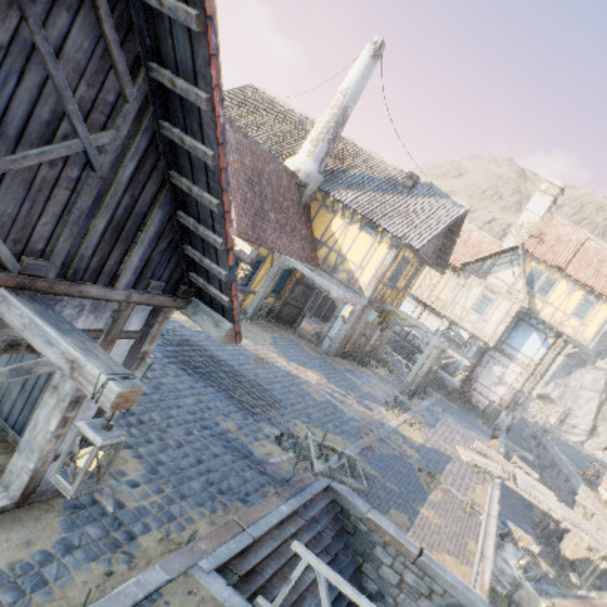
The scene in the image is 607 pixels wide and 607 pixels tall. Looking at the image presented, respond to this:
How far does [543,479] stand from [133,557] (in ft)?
103

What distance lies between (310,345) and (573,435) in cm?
4940

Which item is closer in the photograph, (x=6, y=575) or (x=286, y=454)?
(x=6, y=575)

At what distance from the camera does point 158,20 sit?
3632mm

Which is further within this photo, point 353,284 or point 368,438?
point 353,284

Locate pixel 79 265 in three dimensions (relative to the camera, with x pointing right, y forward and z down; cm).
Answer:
(-186, 441, -29)

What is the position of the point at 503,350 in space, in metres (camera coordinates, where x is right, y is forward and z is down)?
(12.61, 28.28, 2.96)

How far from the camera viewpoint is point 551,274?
1064 inches

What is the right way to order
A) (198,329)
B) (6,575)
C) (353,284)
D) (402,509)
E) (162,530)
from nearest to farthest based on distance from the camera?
(6,575)
(162,530)
(402,509)
(198,329)
(353,284)

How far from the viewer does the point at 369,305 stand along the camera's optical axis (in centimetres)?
2131

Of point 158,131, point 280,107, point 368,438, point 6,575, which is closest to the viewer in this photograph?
point 158,131

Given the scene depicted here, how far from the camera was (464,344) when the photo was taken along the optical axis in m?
28.5

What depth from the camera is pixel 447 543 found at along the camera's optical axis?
10389mm

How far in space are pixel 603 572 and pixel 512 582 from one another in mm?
6744

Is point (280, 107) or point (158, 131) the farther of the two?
point (280, 107)

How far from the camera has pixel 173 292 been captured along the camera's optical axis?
5.60 m

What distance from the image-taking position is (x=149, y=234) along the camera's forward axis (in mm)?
4822

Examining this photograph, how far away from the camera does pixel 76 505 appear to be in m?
6.37

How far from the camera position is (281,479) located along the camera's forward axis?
30.8 feet

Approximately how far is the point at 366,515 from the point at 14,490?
6640 mm

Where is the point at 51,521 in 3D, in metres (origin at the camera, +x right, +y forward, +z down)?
(-2.97, 5.95, 2.64)

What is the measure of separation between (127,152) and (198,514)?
17.7 ft

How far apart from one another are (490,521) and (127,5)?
14.2 metres
